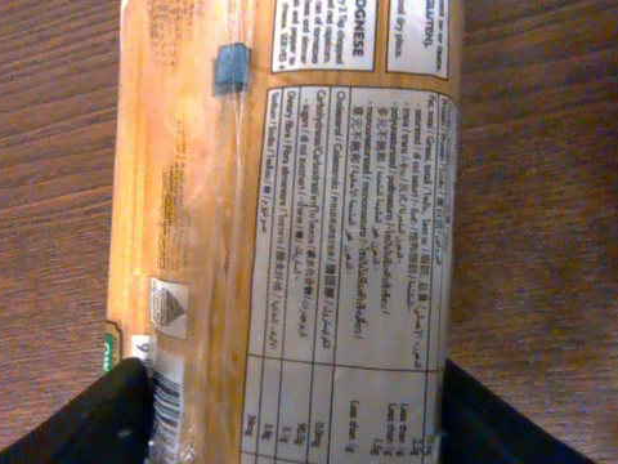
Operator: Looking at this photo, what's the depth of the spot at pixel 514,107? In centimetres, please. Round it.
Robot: ~10 centimetres
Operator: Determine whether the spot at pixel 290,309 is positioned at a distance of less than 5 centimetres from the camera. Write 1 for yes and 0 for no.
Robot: 0
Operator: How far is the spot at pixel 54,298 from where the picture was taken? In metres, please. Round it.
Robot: ~0.12 metres
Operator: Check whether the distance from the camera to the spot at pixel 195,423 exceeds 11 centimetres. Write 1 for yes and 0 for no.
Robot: 0
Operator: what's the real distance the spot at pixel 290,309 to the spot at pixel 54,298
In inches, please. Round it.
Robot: ~4 inches
